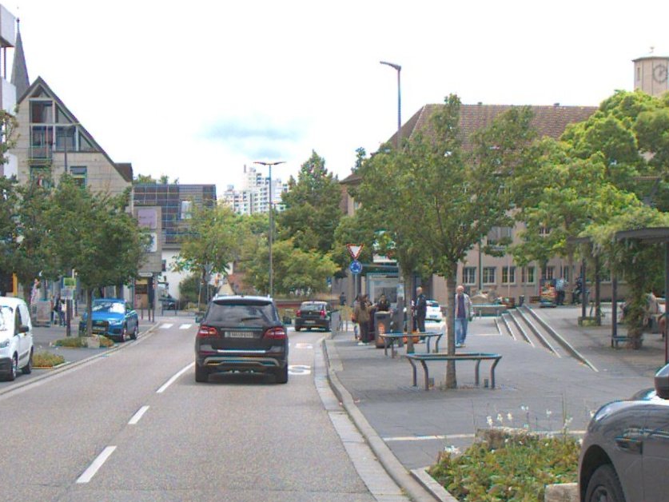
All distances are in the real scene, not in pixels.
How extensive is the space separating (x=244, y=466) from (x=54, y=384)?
14.0 metres

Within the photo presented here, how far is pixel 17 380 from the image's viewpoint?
27063 mm

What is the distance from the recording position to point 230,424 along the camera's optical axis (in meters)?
17.3

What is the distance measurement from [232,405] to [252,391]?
3.06 m

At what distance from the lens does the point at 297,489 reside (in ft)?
37.0

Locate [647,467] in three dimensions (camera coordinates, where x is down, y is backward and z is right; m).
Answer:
(0.98, -6.20, 1.47)

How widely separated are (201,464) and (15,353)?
49.4 ft

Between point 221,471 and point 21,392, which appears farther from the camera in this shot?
point 21,392

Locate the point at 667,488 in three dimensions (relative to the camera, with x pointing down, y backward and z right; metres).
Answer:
(1.04, -6.03, 1.52)

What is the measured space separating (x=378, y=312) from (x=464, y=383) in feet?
52.9

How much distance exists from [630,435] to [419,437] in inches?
348

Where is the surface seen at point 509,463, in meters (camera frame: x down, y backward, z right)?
(1.70, -10.95, 1.47)

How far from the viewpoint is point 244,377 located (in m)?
27.6

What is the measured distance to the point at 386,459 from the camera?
13588 millimetres

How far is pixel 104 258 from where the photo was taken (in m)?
46.0

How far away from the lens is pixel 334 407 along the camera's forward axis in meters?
20.5

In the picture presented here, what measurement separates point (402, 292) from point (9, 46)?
3711 cm

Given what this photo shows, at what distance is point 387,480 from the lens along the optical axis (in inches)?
472

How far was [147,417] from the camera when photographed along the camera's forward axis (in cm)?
1837
